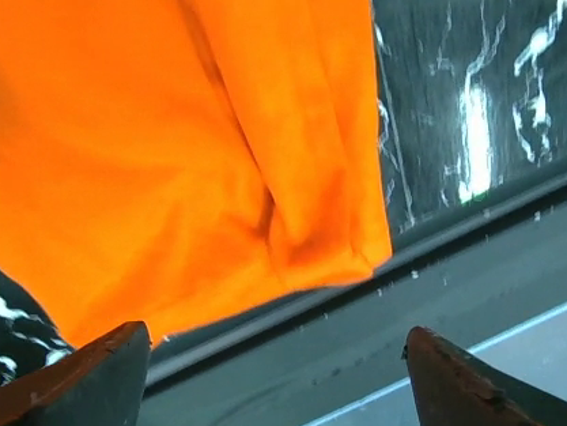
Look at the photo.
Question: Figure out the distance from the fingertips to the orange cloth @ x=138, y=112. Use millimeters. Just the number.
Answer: 109

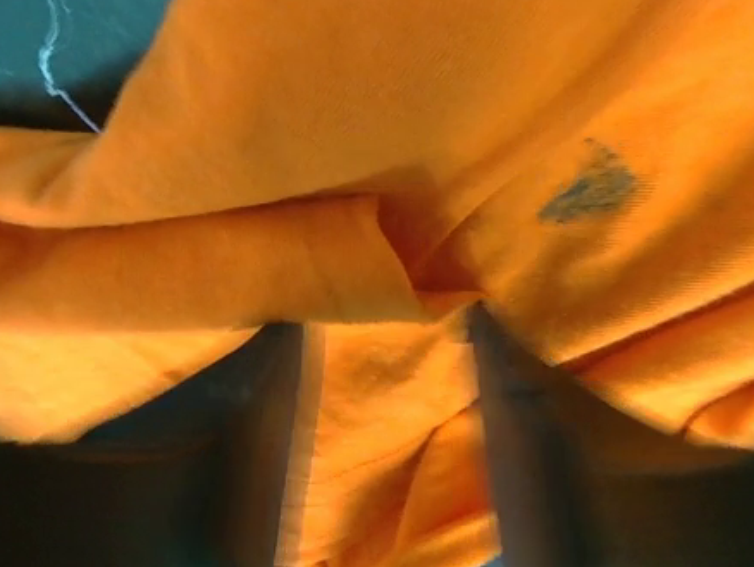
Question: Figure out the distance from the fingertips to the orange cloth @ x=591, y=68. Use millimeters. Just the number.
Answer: 73

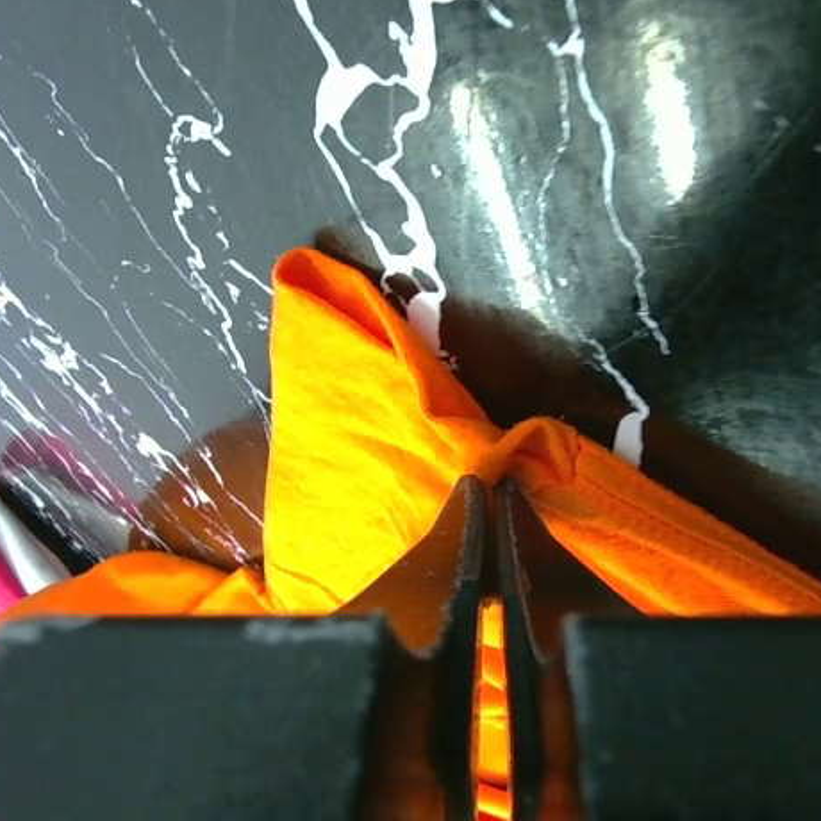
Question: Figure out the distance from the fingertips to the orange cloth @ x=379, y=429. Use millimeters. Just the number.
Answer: 33

